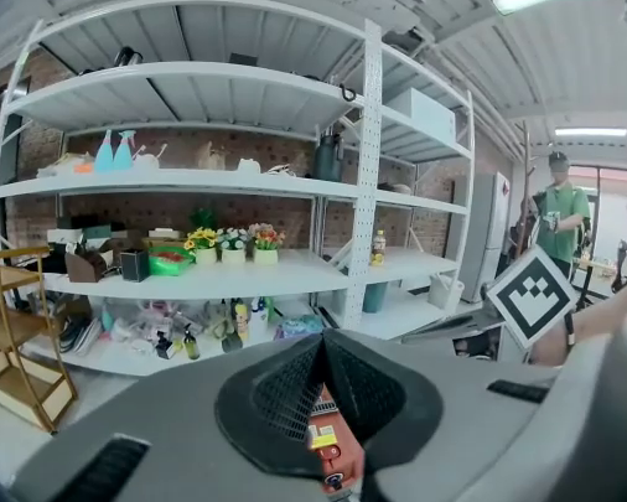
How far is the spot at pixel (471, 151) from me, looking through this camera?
Estimated at 103 centimeters.
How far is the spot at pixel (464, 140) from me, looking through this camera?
Estimated at 193 centimeters.
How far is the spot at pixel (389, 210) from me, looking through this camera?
Estimated at 170 centimeters.
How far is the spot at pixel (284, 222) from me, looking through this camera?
Estimated at 137 centimeters.
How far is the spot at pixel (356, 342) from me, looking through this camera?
Estimated at 9 centimeters.
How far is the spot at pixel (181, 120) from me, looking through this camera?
Estimated at 89 centimeters.
